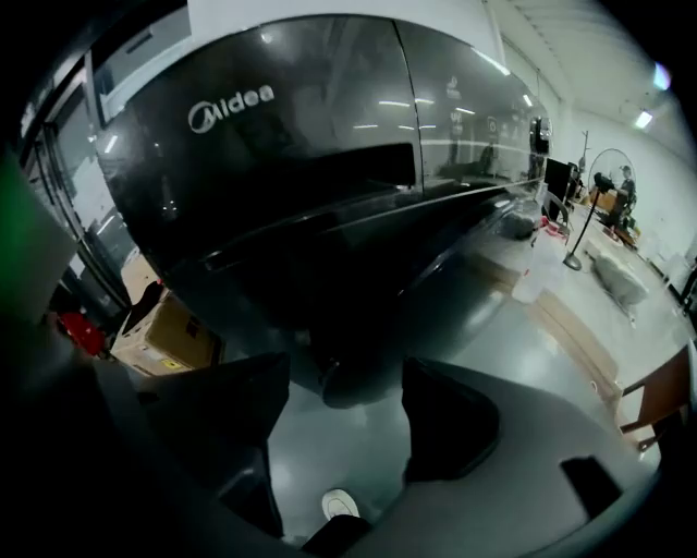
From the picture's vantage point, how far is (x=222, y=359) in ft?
2.50

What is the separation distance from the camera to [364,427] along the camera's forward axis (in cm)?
51.9

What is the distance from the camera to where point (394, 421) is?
1.704 feet

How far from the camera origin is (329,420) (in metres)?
0.55

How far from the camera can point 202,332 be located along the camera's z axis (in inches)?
26.85
